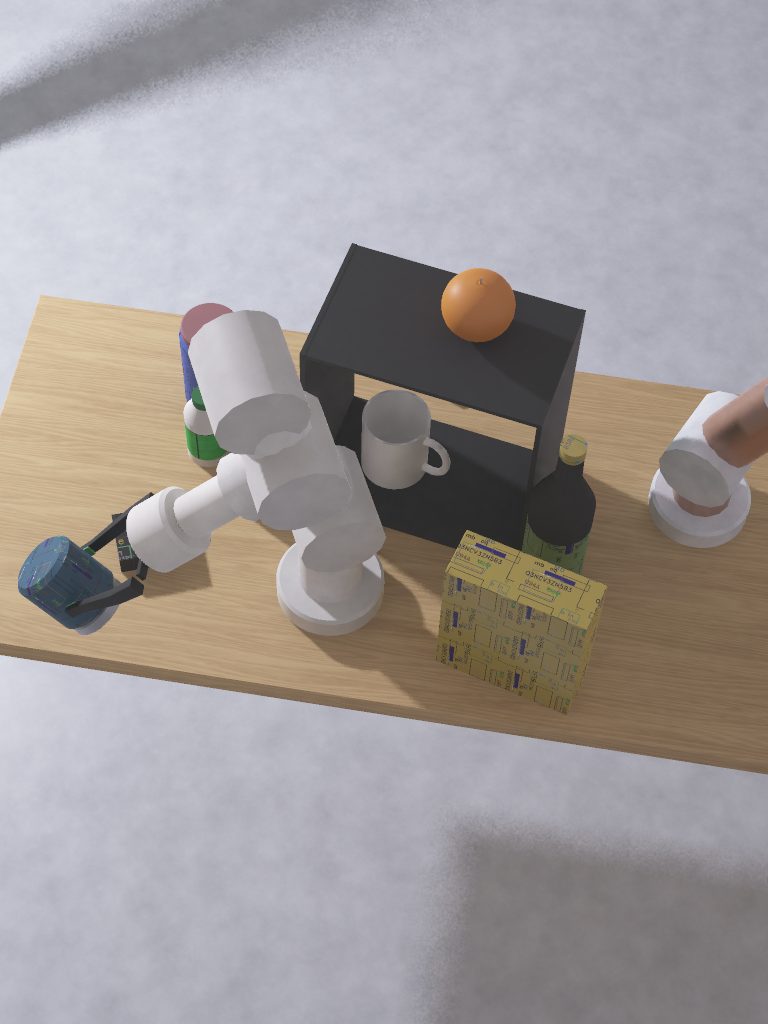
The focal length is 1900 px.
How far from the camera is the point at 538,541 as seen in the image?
2216mm

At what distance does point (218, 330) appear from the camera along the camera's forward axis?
1909 millimetres

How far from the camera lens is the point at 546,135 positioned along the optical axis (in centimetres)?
368.0

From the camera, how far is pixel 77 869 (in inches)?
112.45

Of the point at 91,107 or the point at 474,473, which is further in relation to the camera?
the point at 91,107

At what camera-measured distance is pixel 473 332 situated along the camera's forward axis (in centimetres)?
211.6

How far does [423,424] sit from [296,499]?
48.1cm

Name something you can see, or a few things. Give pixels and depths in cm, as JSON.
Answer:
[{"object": "jar", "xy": [66, 583], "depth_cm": 210.3}, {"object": "mug", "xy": [398, 440], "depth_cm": 244.8}]

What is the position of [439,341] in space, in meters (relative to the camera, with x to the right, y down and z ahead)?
(0.063, -0.194, 2.160)

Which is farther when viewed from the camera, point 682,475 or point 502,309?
point 682,475

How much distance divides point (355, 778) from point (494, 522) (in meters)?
0.710

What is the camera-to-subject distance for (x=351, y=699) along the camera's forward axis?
89.01 inches

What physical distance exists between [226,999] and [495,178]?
165.4 centimetres

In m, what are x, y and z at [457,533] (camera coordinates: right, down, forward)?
(0.092, 0.027, 2.380)

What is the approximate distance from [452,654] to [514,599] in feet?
0.616

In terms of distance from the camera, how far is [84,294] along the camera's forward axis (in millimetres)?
3443

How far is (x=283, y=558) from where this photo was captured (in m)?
2.322

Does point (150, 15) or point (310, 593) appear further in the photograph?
point (150, 15)
